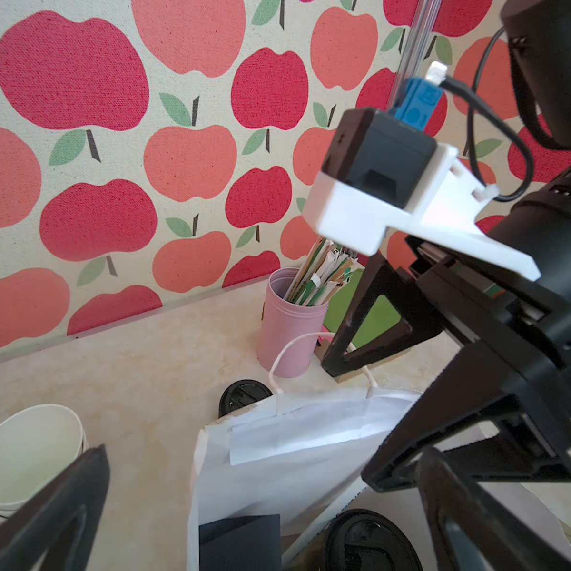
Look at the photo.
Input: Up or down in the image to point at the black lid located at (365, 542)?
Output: down
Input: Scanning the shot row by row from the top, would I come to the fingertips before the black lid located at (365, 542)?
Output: yes
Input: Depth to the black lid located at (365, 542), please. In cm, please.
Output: 28.6 centimetres
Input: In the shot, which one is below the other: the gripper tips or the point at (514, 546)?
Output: the point at (514, 546)
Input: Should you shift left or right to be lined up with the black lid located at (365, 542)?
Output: right
